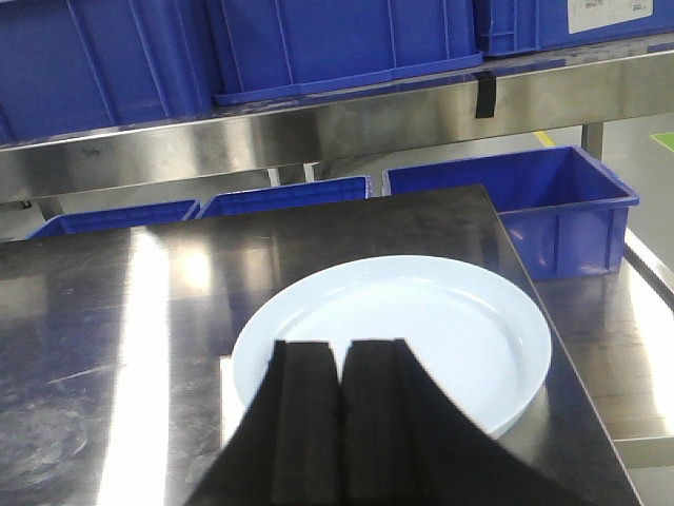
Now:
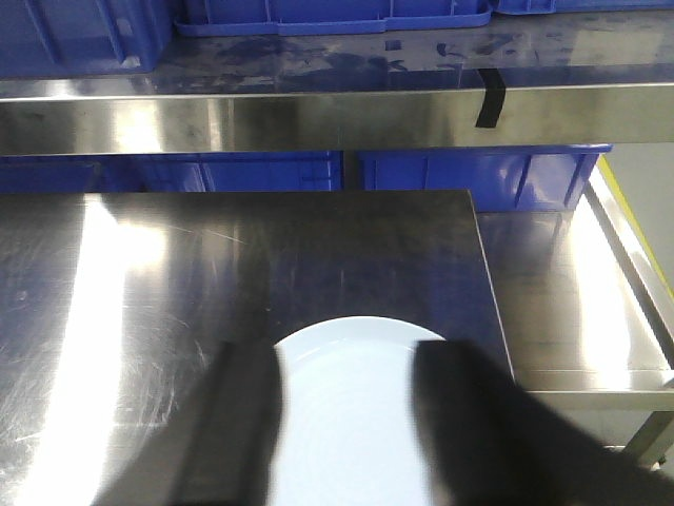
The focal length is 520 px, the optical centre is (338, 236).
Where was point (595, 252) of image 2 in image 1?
[649, 307]
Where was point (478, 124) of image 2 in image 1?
[477, 115]
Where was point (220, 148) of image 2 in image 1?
[251, 166]
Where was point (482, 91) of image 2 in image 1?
[475, 82]
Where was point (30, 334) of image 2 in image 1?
[72, 313]
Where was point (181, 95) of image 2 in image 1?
[214, 119]
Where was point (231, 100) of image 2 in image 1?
[256, 119]
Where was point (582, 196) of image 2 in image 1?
[623, 259]
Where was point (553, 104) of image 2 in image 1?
[543, 87]
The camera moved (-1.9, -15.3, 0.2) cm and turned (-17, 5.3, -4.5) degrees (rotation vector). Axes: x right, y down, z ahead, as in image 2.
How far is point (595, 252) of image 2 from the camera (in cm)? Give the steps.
Same point in image 1: (649, 307)
Lens distortion: small
Without the rotation = (649, 307) rotated by (17, -5.3, 4.5) degrees = (586, 173)
Shift in y = 173 - 252 = -79 px
Pixels from centre = 173 - 236 = -63 px
Depth = (focal length * move down - pixels from centre * move ahead) / shift = (520 * (-15.3) - (-63) * 0.2) / (-79) = (-7956 - (-12.6)) / (-79) = -7943.4 / (-79) = 100.5 cm
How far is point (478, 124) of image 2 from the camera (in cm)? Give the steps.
Same point in image 1: (477, 115)
Lens distortion: small
Without the rotation = (477, 115) rotated by (17, -5.3, 4.5) degrees = (456, -49)
Shift in y = -49 - 124 = -173 px
Pixels from centre = -49 - 236 = -285 px
Depth = (focal length * move down - pixels from centre * move ahead) / shift = (520 * (-15.3) - (-285) * 0.2) / (-173) = (-7956 - (-57)) / (-173) = -7899 / (-173) = 45.7 cm
